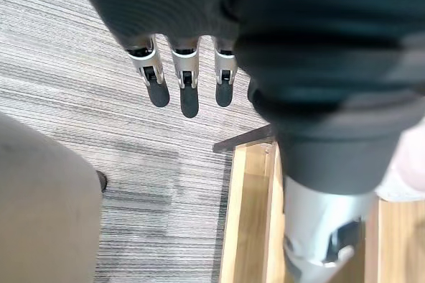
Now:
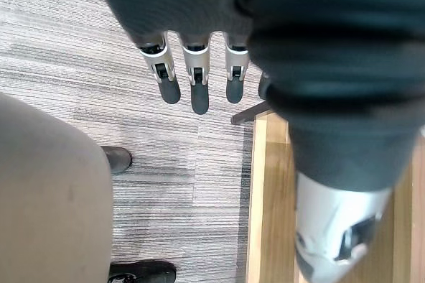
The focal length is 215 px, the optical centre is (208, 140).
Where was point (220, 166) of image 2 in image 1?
[198, 194]
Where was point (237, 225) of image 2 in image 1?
[211, 258]
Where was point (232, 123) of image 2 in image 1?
[213, 151]
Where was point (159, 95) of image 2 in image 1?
[141, 119]
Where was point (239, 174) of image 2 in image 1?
[217, 204]
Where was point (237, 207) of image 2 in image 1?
[213, 238]
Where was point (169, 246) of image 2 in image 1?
[137, 278]
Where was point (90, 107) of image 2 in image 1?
[69, 128]
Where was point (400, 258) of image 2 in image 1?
out of view
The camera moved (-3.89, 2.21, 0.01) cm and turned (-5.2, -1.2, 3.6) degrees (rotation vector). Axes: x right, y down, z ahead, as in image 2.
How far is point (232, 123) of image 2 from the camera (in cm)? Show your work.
In image 1: (213, 151)
Lens distortion: small
With the camera's turn undone = (213, 151) rotated by (5.2, 1.2, -3.6) degrees = (218, 131)
Shift in x = 218 - 232 = -14 px
Pixels from centre = 218 - 208 = 10 px
Depth = (focal length × move right - pixels from centre × move ahead) / shift = (215 × (-3.89) - 10 × 0.01) / (-14) = (-836.35 - 0.1) / (-14) = -836.45 / (-14) = 59.7 cm
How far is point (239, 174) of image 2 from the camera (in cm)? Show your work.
In image 1: (217, 204)
Lens distortion: small
With the camera's turn undone = (217, 204) rotated by (5.2, 1.2, -3.6) degrees = (225, 183)
Shift in x = 225 - 239 = -14 px
Pixels from centre = 225 - 208 = 17 px
Depth = (focal length × move right - pixels from centre × move ahead) / shift = (215 × (-3.89) - 17 × 0.01) / (-14) = (-836.35 - 0.17) / (-14) = -836.52 / (-14) = 59.8 cm
